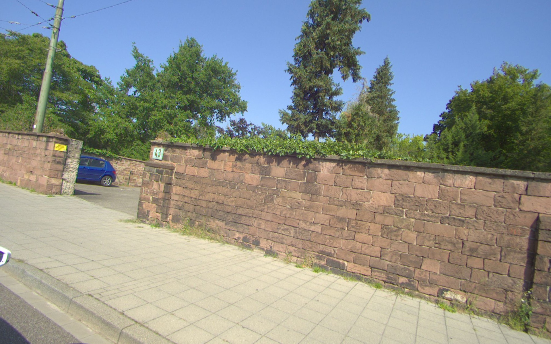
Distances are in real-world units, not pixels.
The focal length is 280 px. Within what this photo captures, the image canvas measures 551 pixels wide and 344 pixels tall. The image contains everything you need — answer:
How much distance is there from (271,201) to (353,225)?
1.66 m

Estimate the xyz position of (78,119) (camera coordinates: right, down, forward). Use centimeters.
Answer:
(-2084, -612, 2975)

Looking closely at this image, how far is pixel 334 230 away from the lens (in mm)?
4918

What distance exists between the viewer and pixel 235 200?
19.8 feet

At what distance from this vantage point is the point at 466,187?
4.08 meters

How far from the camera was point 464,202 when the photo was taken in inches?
161

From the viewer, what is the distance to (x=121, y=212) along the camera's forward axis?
8465 millimetres

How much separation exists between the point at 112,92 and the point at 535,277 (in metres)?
38.6

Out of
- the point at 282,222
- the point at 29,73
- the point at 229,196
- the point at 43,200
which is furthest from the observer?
the point at 29,73

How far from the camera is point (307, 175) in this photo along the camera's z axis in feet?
17.4

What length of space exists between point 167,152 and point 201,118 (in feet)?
95.2

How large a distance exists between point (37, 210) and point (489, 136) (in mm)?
34457

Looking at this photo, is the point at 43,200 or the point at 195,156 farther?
the point at 43,200

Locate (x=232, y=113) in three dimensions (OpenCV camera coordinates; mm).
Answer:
(-5558, -7935, 35175)

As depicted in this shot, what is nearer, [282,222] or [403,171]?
[403,171]

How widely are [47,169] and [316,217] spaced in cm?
939

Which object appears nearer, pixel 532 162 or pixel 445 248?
pixel 445 248

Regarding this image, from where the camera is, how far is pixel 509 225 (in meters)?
3.80

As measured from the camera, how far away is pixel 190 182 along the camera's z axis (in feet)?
21.9

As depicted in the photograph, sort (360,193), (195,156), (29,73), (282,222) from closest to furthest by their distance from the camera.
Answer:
(360,193) < (282,222) < (195,156) < (29,73)

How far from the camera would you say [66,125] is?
25.9 meters

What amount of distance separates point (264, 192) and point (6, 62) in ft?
95.9

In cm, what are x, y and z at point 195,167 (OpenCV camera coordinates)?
(-191, -27, 664)
